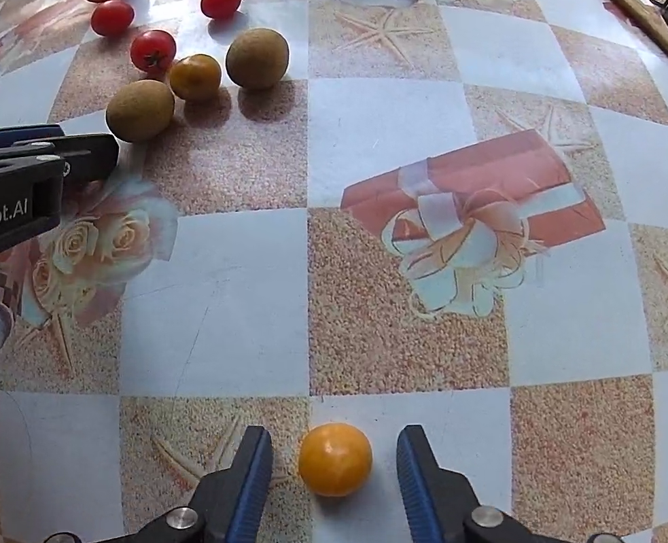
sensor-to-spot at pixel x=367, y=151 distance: 15.2 centimeters
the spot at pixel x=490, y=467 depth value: 11.6 centimeters
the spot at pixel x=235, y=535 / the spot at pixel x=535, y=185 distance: 15.4 centimeters
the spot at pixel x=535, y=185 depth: 14.9 centimeters
